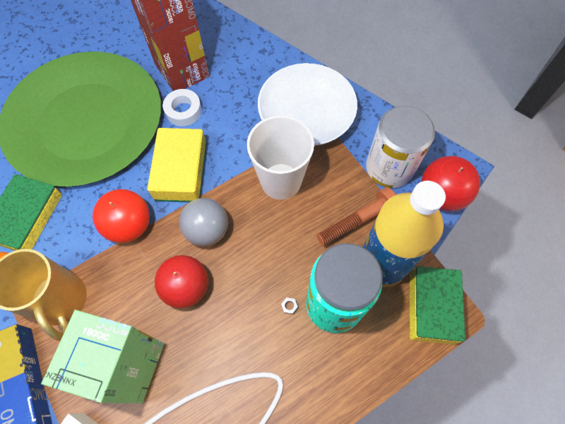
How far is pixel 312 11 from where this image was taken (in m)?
1.812

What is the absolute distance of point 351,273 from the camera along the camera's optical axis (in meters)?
0.476

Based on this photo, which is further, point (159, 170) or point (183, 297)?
point (159, 170)

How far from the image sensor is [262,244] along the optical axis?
0.648 m

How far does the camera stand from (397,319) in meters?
0.606

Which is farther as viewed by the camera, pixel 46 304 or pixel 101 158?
pixel 101 158

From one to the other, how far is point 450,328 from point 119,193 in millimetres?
462

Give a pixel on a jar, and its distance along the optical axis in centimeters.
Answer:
(342, 287), 47.0 centimeters

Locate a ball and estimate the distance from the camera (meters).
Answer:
(203, 222), 0.594 meters

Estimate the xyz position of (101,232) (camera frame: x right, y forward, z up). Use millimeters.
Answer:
(-242, 605, -27)

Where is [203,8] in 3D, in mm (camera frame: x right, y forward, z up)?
(-144, 828, 372)

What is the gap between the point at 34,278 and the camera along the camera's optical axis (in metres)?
0.603

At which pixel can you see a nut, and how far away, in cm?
(293,302), 60.5 cm

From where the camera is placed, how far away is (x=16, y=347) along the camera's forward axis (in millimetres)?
557

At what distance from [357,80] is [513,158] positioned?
1.990 ft

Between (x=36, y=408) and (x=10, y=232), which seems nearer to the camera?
(x=36, y=408)

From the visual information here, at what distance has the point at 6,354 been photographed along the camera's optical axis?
55.4 cm

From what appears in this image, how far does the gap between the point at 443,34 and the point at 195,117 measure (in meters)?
1.397

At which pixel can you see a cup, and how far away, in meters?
(280, 154), 0.673 meters

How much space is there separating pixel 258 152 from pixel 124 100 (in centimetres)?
26.7

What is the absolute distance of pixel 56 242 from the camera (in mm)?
652
